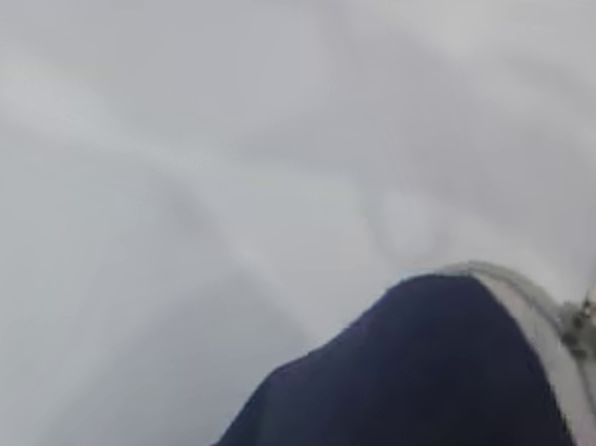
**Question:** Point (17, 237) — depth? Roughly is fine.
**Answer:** Its depth is about 37 centimeters.

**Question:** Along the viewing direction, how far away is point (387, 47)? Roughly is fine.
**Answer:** I'd say 49 centimeters.

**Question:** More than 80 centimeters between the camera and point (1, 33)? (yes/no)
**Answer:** no

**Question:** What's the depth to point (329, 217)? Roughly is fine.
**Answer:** About 42 centimeters.

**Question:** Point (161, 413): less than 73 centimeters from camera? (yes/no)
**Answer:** yes

